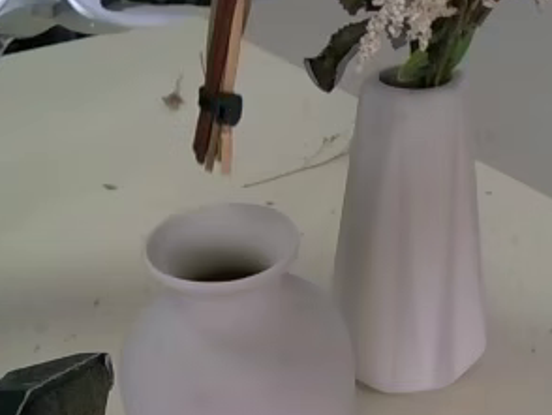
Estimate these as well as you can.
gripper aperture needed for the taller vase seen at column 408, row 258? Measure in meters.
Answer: 0.060 m
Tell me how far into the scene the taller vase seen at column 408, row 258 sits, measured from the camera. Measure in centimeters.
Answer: 32.1 cm
